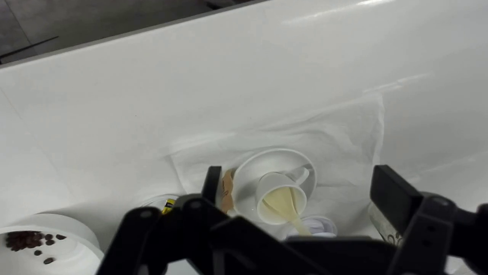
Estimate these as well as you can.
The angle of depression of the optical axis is 62 degrees.
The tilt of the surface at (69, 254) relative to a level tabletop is 2 degrees.
